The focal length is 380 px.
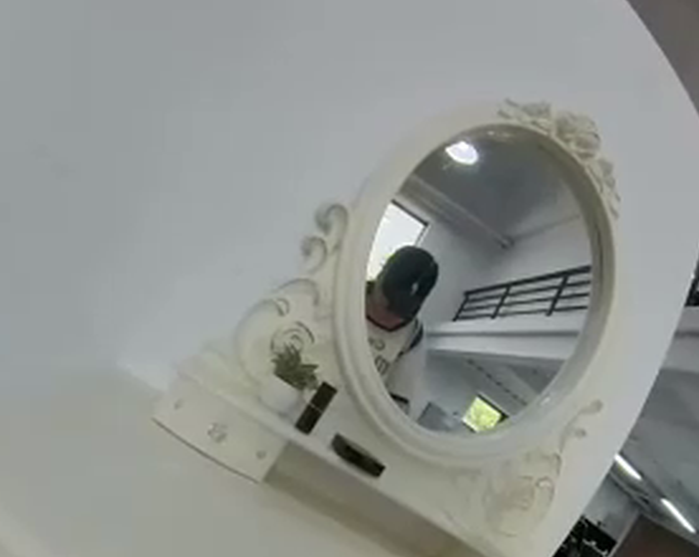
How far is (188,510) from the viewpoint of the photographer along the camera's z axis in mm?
288

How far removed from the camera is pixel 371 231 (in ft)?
2.042

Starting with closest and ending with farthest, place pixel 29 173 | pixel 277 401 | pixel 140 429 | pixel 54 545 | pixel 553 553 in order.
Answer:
pixel 54 545, pixel 140 429, pixel 277 401, pixel 29 173, pixel 553 553

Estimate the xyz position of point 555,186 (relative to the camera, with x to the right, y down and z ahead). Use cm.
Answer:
(39.6, -18.8, 74.9)

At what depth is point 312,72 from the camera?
2.167 feet

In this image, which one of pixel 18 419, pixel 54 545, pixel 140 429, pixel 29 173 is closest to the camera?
pixel 54 545

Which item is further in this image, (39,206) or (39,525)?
(39,206)

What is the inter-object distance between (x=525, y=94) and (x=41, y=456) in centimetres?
91.3

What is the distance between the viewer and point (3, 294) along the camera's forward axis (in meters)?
0.517

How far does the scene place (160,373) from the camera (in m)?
0.553

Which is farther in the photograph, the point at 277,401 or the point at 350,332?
the point at 350,332

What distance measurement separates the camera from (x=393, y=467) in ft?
1.919

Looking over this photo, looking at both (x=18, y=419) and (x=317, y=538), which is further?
(x=317, y=538)

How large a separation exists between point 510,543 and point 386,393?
0.395 m

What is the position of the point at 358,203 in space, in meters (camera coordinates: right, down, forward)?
(0.015, -0.118, 0.628)

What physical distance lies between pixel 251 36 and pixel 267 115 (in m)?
0.167

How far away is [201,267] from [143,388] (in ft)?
0.721

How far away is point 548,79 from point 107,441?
3.148ft

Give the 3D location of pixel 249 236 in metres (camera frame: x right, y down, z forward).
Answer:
(-0.155, -0.070, 0.606)

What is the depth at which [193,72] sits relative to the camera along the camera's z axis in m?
0.629

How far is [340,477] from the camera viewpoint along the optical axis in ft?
1.581

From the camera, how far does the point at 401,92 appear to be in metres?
0.682

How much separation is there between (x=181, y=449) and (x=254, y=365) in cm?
17.9
